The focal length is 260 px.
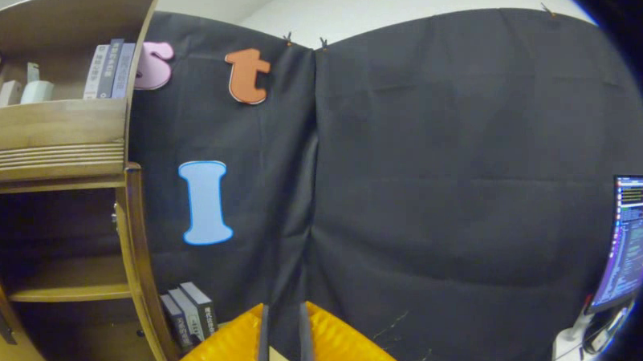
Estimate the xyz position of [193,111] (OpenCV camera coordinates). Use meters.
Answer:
(-0.423, -0.276, 0.778)

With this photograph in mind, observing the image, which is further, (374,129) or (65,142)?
(374,129)

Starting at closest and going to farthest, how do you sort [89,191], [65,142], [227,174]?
[65,142] < [89,191] < [227,174]

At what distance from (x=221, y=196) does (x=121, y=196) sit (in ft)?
1.658

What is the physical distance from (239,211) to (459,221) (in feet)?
2.322

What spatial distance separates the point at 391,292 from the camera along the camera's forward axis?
0.763 meters

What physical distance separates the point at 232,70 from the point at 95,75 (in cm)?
55.3

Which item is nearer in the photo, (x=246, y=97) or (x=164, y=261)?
(x=164, y=261)

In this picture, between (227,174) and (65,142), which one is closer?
(65,142)

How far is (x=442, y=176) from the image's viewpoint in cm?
71.9

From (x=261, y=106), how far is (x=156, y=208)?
1.901ft

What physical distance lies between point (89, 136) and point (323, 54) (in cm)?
106.4

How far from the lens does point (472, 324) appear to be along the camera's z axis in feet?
1.872

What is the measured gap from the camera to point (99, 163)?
11.07 inches

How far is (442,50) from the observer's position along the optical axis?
723 mm

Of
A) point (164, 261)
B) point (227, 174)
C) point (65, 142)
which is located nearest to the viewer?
point (65, 142)

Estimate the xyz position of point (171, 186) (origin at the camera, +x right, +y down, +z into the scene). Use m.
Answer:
(-0.464, 0.015, 0.709)

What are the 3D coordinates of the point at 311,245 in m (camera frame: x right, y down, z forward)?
(-0.038, 0.295, 1.013)

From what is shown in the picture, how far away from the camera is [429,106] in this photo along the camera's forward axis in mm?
761

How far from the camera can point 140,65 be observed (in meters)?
0.655

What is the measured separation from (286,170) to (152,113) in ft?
1.771

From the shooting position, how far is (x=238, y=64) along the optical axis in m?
0.902

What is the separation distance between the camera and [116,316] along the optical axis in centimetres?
52.7
